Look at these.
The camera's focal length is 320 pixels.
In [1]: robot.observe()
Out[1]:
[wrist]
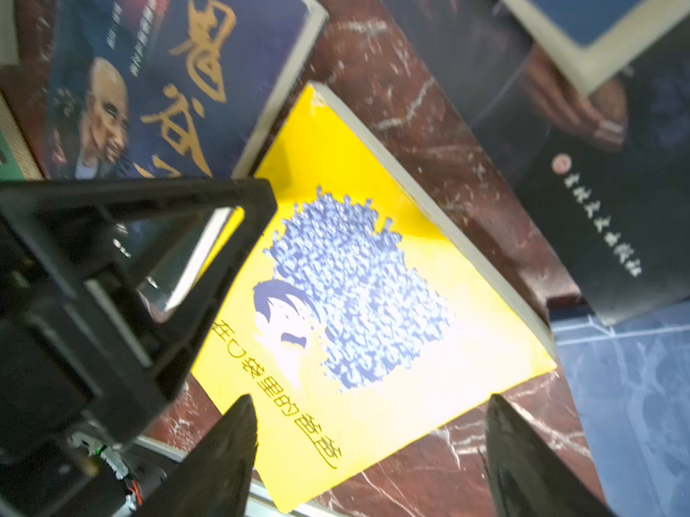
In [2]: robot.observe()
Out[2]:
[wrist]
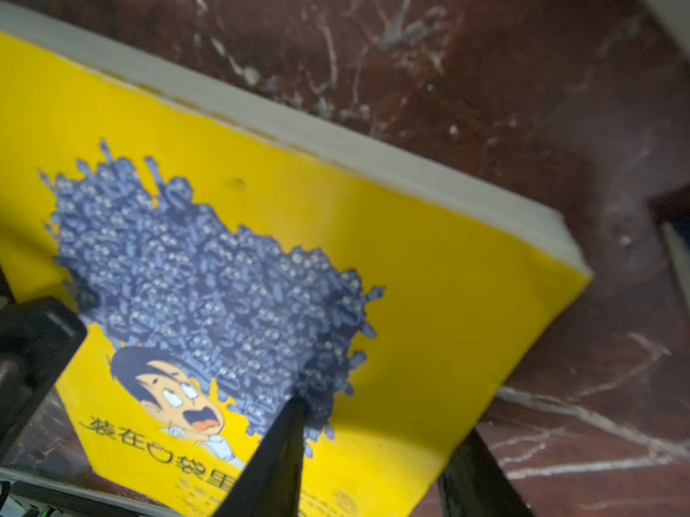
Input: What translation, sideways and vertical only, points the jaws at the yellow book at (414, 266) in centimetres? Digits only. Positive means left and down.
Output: -0.8, -5.4
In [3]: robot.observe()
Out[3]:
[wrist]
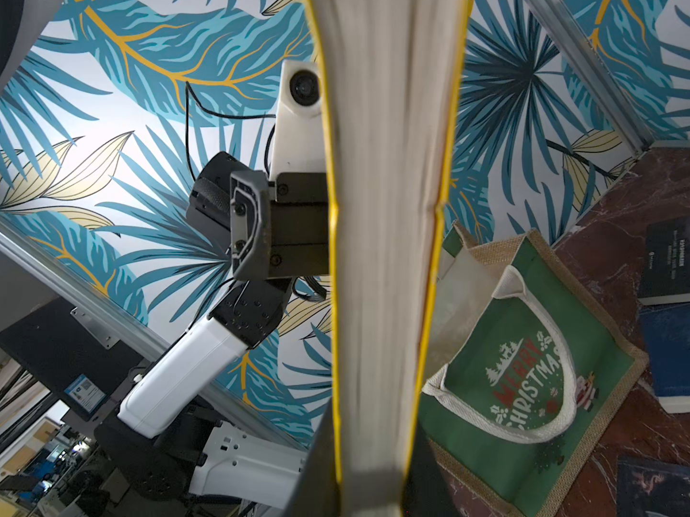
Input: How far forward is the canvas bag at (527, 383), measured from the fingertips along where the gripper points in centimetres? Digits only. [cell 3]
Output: 19.6
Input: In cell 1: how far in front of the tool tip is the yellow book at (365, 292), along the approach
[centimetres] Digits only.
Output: 6.2
